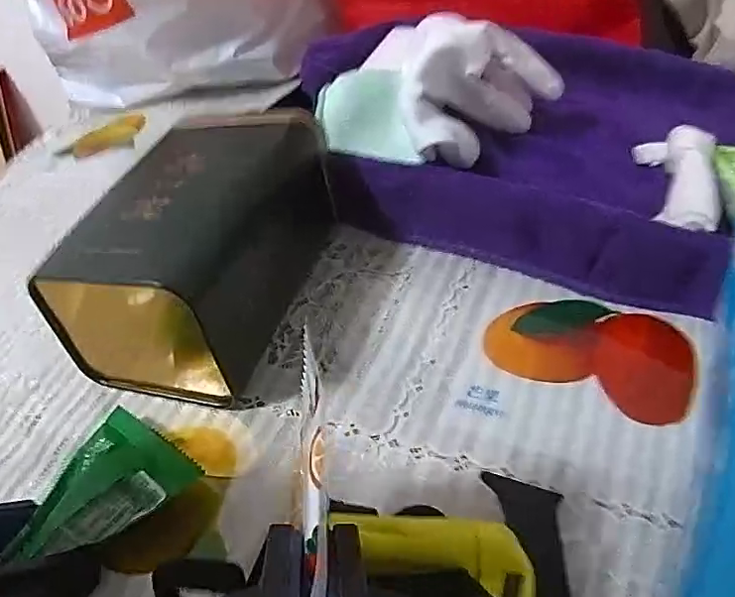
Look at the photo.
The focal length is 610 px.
| the spot at pixel (202, 324) z-depth | 194 mm |
| foreground pick, the spot at pixel (709, 529) vs the spot at pixel (54, 518) | the spot at pixel (709, 529) |
| the spot at pixel (316, 523) depth value | 108 mm |
| range to the spot at pixel (655, 381) | 207 mm |
| more distant: the spot at pixel (385, 189) or the spot at pixel (72, 194) | the spot at pixel (72, 194) |
| the spot at pixel (202, 324) / the spot at pixel (709, 529) distance | 159 mm |
